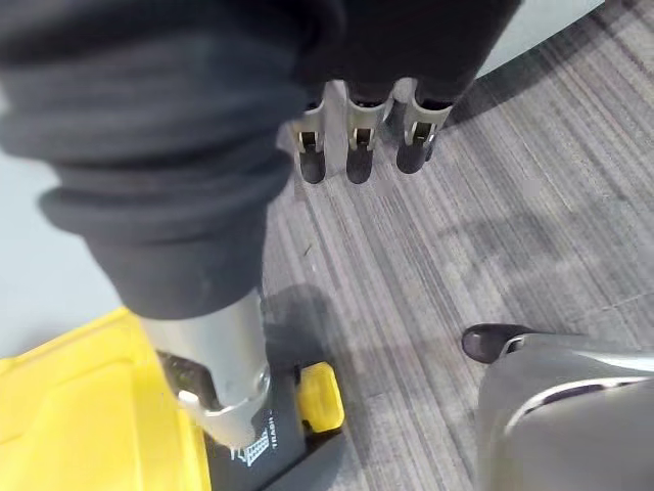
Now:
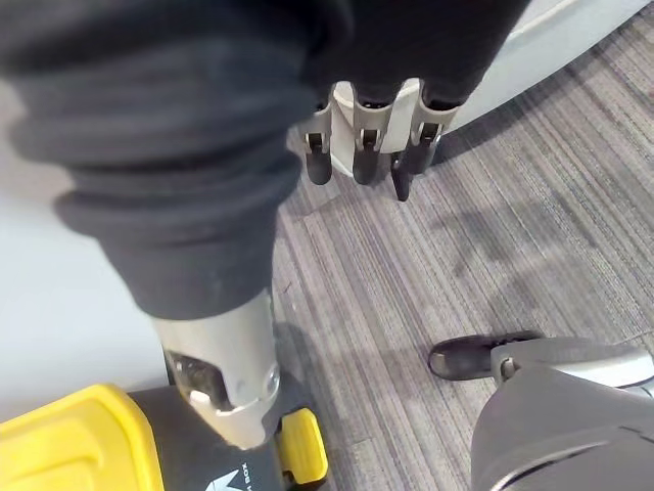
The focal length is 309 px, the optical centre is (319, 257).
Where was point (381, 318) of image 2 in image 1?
[400, 276]
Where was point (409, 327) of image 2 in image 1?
[427, 285]
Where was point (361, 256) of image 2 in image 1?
[381, 217]
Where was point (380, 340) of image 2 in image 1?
[398, 297]
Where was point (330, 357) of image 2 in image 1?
[348, 315]
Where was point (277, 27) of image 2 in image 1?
on the gripper
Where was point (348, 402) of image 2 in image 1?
[366, 357]
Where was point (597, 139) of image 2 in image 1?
[629, 91]
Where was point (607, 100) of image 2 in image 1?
[639, 53]
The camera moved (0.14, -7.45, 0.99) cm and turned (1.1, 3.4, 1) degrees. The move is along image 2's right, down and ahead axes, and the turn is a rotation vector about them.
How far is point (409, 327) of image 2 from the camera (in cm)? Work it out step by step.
Same point in image 1: (427, 285)
Lens distortion: small
Without the rotation = (427, 285) rotated by (-1.1, -3.4, -1) degrees = (408, 289)
Disparity in y = 289 - 327 = -38 px
Pixels from centre = 289 - 257 = 32 px
Depth = (focal length · move down - pixels from centre · move ahead) / disparity = (309 · (-7.45) - 32 · 0.99) / (-38) = (-2302.05 - 31.68) / (-38) = -2333.73 / (-38) = 61.4 cm
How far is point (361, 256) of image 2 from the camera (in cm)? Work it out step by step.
Same point in image 1: (381, 217)
Lens distortion: small
Without the rotation = (381, 217) rotated by (-1.1, -3.4, -1) degrees = (361, 222)
Disparity in y = 222 - 256 = -34 px
Pixels from centre = 222 - 257 = -35 px
Depth = (focal length · move down - pixels from centre · move ahead) / disparity = (309 · (-7.45) - (-35) · 0.99) / (-34) = (-2302.05 - (-34.65)) / (-34) = -2267.4 / (-34) = 66.7 cm
